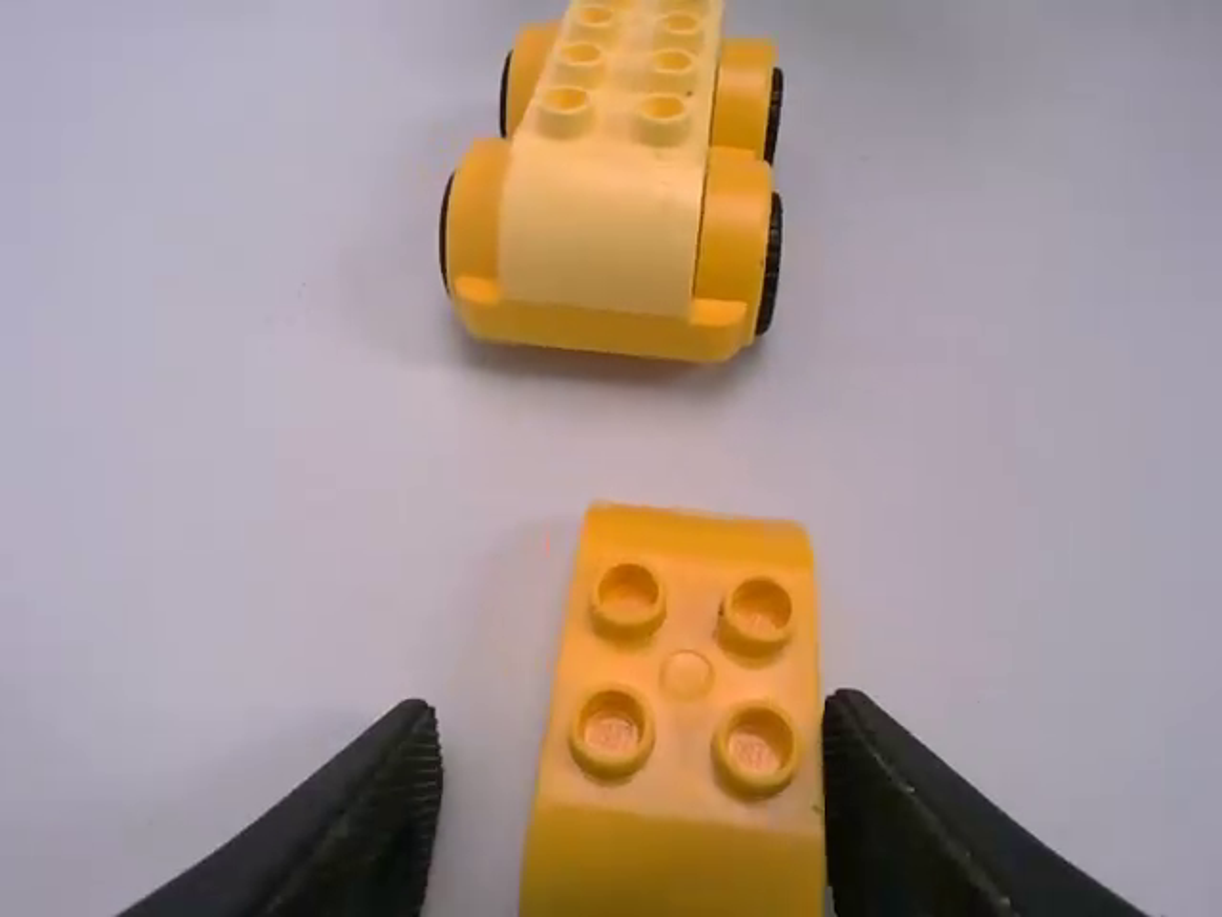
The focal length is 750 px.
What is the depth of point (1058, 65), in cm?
22.4
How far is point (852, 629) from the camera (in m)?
0.11
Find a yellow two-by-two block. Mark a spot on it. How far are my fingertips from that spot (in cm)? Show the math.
Where the fingertips would meet: at (631, 736), depth: about 9.5 cm
Yellow two-by-two block: at (680, 763), depth: about 8.3 cm
Ahead = object depth - fingertip depth = 8.3 - 9.5 = -1.2 cm
Right of the fingertips: about 0.5 cm
Down from the fingertips: about -0.1 cm
Straight-line distance = sqrt(ahead^2 + right^2 + down^2) = sqrt((-1.2)^2 + 0.5^2 + (-0.1)^2) = 1.3 cm
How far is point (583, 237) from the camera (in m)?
0.12
